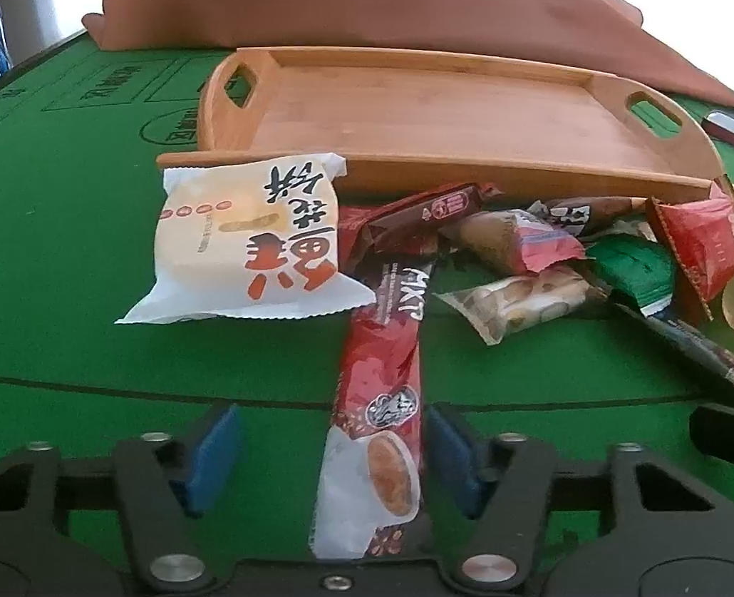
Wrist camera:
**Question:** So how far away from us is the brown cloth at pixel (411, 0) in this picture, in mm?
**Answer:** 550 mm

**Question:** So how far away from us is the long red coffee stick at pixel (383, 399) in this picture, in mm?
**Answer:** 163 mm

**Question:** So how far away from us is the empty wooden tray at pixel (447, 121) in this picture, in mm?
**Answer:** 360 mm

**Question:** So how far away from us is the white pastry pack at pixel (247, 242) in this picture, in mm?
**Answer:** 200 mm

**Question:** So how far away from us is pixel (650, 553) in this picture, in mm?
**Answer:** 59 mm

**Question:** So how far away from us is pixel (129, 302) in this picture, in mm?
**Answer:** 214 mm

